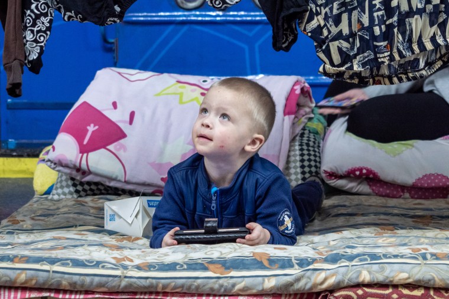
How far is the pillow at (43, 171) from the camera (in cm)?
291.6
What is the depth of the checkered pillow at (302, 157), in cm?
283.9
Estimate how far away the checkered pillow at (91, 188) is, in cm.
284.0
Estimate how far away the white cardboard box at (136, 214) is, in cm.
252.0
